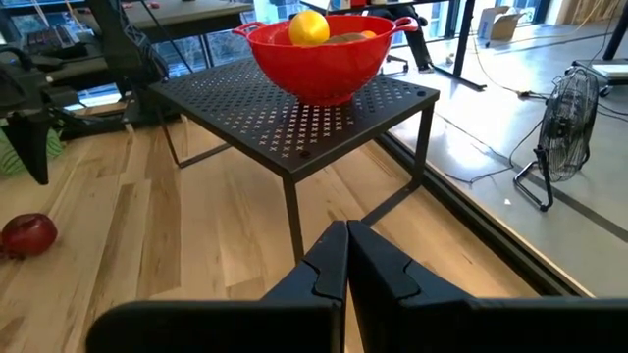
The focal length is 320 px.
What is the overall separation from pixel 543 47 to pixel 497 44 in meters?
0.489

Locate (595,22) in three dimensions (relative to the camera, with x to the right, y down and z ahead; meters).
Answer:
(3.662, -2.063, 4.204)

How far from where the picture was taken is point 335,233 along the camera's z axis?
92 millimetres

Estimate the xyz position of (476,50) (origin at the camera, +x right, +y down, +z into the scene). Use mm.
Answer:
(1828, -1480, 3701)

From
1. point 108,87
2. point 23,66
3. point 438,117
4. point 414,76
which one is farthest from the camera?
point 414,76

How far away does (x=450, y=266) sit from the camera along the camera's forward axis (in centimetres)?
32.7

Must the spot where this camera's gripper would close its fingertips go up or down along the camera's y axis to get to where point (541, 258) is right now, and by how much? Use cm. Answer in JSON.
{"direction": "down", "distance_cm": 6.1}

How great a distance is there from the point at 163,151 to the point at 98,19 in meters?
0.241

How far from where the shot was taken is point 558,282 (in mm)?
283

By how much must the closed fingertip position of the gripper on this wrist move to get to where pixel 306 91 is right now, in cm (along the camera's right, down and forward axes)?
(-2.4, -10.2, 20.2)

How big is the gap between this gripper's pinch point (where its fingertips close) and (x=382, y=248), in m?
0.029

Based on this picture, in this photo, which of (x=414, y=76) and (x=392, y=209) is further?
(x=414, y=76)

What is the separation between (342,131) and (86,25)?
123.9 cm

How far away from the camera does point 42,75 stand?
0.296m

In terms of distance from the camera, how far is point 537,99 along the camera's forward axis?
2.615m

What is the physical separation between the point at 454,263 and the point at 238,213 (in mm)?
264

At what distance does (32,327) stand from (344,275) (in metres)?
0.381

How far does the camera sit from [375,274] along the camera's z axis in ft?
0.227

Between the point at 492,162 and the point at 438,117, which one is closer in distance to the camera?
the point at 492,162

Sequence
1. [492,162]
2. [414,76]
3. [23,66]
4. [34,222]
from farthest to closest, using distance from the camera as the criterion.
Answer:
[414,76] → [492,162] → [34,222] → [23,66]

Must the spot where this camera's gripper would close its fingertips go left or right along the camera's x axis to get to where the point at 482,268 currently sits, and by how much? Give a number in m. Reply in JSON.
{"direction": "right", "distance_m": 0.155}

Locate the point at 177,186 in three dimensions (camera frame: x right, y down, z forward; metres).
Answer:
(-0.214, 0.015, 0.472)

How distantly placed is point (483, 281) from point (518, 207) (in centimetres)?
153.8

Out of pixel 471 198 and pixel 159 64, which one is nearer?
pixel 471 198

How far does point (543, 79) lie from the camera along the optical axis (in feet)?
9.594

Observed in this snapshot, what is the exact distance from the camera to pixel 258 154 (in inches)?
10.71

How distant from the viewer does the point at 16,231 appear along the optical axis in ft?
1.157
